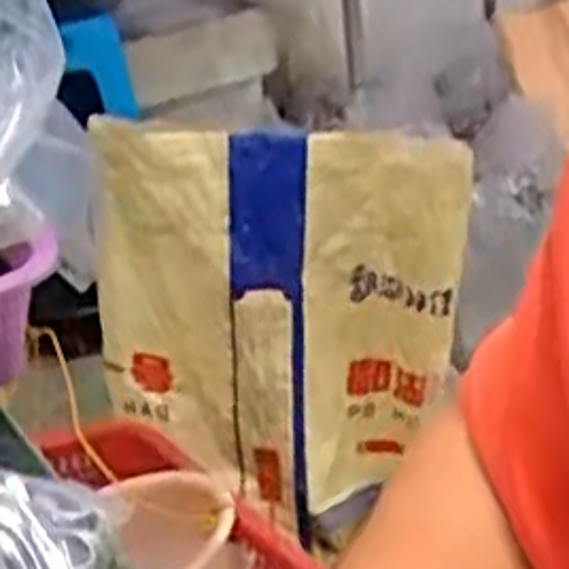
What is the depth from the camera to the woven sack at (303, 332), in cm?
110.7
